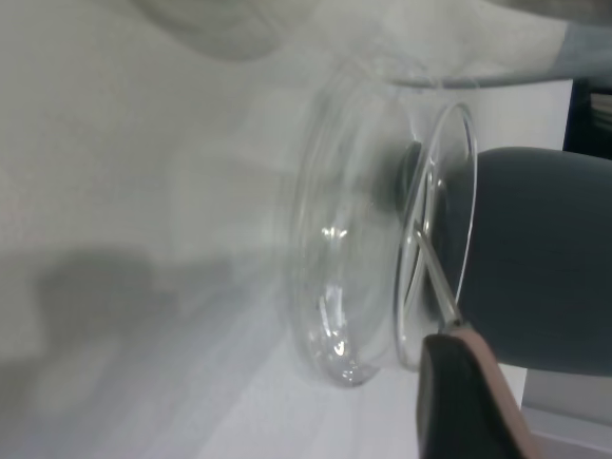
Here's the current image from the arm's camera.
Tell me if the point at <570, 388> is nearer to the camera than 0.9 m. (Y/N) N
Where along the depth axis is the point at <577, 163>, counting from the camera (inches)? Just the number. 10.3
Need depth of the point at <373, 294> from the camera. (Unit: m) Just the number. 0.221
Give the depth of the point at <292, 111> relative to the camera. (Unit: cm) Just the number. 15.0
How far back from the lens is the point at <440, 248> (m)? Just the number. 0.255
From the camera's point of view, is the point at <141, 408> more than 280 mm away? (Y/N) N
